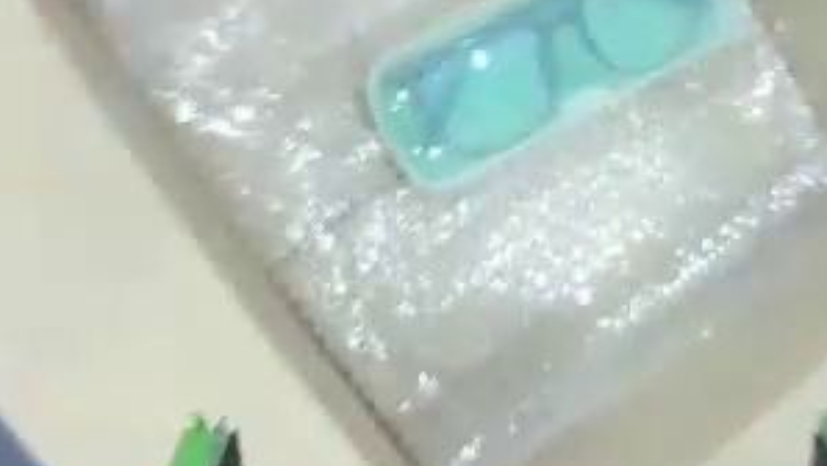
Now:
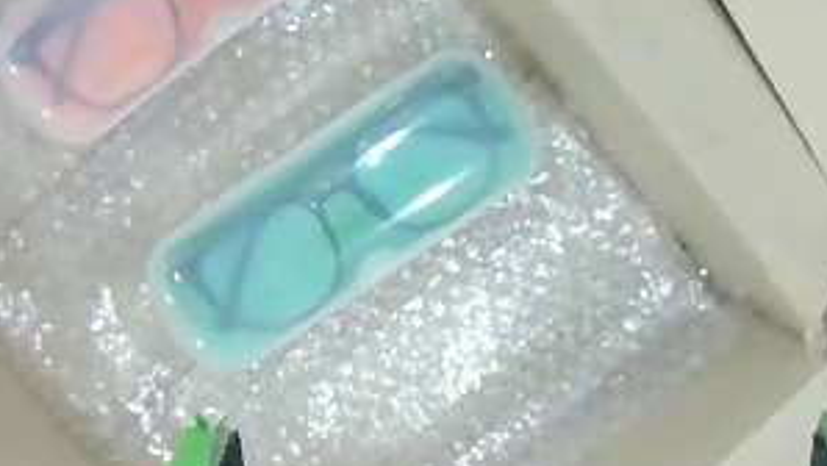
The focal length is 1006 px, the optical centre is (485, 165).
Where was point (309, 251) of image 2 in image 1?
[521, 83]
